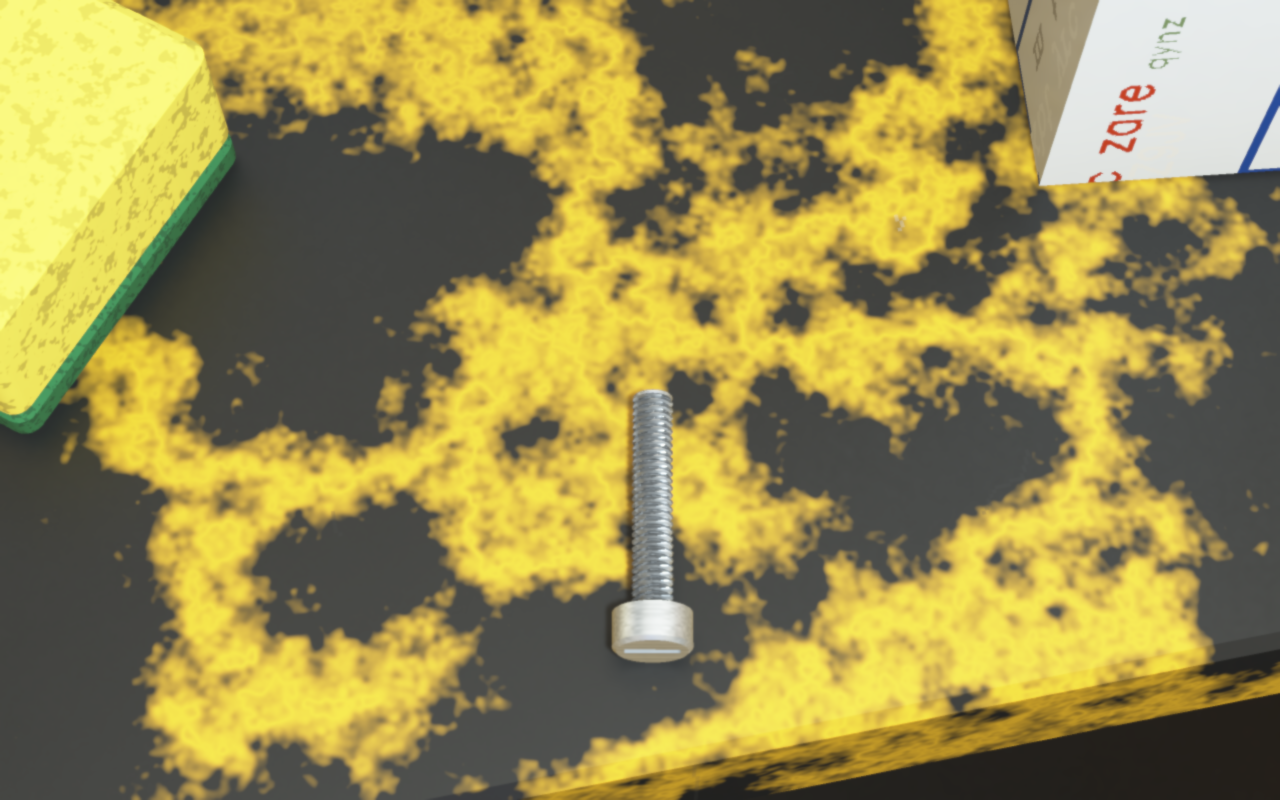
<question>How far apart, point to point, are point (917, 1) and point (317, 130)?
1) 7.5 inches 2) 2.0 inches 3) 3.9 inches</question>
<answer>3</answer>
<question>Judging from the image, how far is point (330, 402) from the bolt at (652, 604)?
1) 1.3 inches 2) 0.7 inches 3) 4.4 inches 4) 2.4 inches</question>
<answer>4</answer>
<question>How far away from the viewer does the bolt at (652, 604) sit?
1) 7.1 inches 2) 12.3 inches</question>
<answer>2</answer>
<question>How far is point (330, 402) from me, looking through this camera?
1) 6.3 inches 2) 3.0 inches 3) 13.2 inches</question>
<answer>3</answer>
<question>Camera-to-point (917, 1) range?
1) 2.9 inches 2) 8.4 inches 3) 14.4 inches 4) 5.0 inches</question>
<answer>3</answer>
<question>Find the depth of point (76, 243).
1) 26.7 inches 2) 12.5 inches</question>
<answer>2</answer>
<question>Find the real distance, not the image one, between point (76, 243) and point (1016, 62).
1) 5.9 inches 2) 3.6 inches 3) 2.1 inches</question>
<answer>1</answer>
